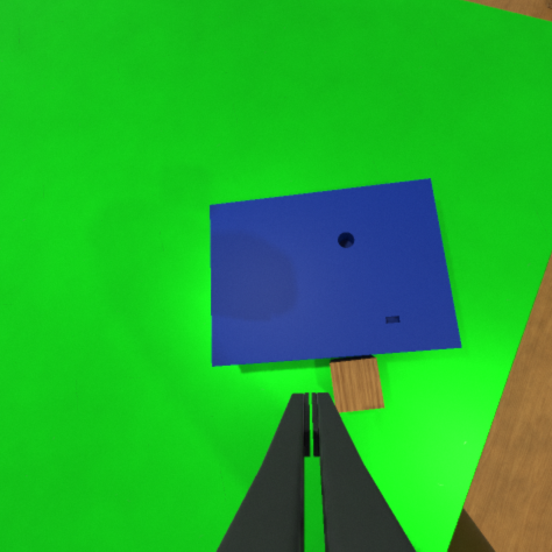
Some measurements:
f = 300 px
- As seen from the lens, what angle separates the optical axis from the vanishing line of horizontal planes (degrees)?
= 74
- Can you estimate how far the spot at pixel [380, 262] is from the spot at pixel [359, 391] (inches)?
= 4.4
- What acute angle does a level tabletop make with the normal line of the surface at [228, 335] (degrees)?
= 90
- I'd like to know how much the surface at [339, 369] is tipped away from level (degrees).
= 0
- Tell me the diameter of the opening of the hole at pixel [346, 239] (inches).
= 0.6
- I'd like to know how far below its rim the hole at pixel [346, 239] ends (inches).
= 0.9
